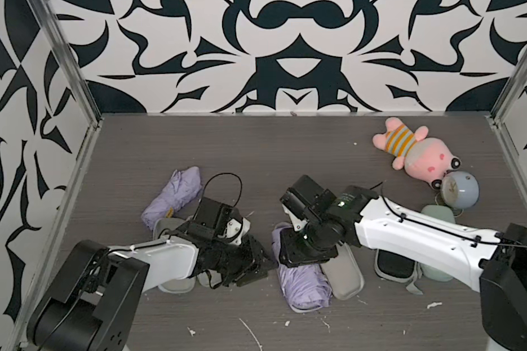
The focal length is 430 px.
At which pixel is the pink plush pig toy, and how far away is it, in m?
(426, 159), 1.049 m
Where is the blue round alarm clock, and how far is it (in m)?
(460, 190), 0.974 m
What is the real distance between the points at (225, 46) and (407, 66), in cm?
49.0
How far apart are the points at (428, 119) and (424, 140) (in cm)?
20.9
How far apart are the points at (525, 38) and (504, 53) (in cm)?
6.0
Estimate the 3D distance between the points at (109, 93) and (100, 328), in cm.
88.2
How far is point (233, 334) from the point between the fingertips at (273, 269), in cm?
14.9
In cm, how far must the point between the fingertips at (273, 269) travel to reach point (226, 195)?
19.1
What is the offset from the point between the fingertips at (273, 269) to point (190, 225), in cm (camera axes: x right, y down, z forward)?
-14.6, -11.4, -13.6
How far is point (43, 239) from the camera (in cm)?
102.6
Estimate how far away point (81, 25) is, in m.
1.044
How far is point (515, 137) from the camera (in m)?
1.217
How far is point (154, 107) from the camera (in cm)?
125.1
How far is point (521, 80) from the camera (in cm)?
115.7
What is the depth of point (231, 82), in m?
1.186
